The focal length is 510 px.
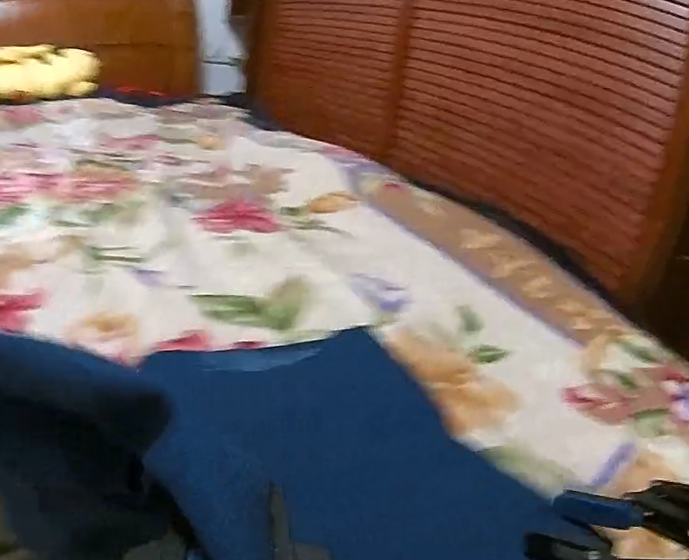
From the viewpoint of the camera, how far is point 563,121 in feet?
2.595

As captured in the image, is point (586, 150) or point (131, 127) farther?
point (131, 127)

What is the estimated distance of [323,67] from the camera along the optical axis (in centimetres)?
128.5

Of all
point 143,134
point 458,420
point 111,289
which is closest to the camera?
point 458,420

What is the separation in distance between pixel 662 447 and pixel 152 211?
2.261 feet

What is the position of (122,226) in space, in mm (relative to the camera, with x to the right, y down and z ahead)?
(-284, -78, 629)

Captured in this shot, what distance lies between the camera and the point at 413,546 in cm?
27.5

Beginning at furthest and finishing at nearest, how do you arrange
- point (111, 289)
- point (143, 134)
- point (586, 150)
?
point (143, 134)
point (586, 150)
point (111, 289)

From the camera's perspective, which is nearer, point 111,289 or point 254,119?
point 111,289

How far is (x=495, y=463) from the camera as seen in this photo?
37.2cm

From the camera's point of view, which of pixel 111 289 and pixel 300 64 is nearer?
pixel 111 289

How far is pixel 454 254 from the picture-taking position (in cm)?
70.0

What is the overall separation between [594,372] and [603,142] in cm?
41.9

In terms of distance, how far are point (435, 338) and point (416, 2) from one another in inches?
31.91

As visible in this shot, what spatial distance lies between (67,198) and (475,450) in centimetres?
66.3

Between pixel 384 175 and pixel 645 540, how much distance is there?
0.687 metres

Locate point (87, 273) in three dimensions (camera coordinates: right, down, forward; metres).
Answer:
(-0.274, -0.014, 0.507)

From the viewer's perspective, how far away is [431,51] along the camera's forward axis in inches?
39.25

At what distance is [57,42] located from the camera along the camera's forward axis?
53.73 inches

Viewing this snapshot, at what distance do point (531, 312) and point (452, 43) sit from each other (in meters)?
0.612

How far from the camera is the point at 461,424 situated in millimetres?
414

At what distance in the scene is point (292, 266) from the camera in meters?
0.604

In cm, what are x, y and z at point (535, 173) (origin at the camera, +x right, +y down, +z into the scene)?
(33.9, -19.5, 85.4)
